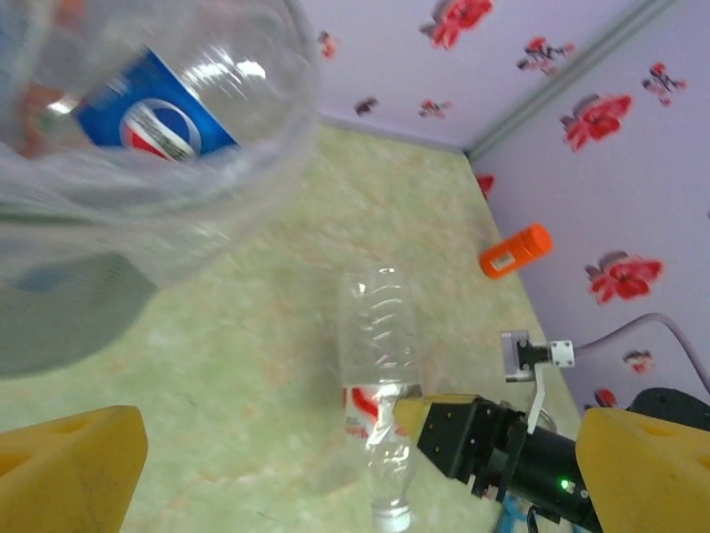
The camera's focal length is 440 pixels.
Question: Would a person carrying the blue label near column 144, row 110 over to the bottle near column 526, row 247 have to move it toward the right or the left side of the photo?
Answer: right

Question: From where the camera sits, is the bottle farther or closer than the blue label?
Answer: farther

Question: is a 2.6 centimetres opening between the fingers too small for the bottle? (yes/no)
Answer: yes

